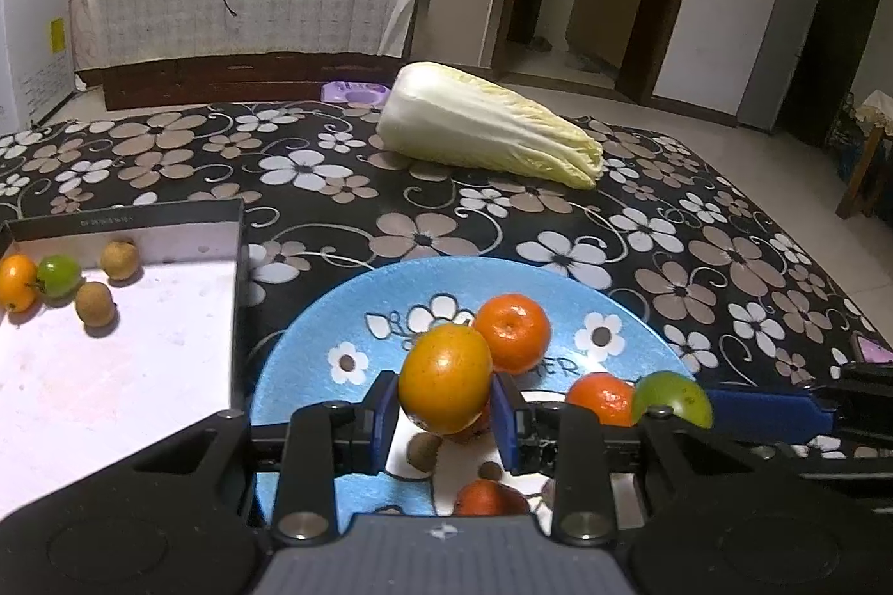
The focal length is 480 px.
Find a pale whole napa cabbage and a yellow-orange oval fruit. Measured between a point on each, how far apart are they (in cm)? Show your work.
Pale whole napa cabbage: at (484, 125), depth ≈ 38.4 cm
Yellow-orange oval fruit: at (444, 377), depth ≈ 14.4 cm
Difference in the image plane ≈ 15.7 cm
Depth difference = 38.4 - 14.4 = 24.0 cm
Total distance = √(difference in the image plane² + depth difference²) = √(15.7² + 24.0²) = 28.7 cm
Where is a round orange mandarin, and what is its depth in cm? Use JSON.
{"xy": [512, 333], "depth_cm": 22.3}
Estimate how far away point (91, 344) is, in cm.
20.5
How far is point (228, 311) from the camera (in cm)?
24.6
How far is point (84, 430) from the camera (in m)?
0.168
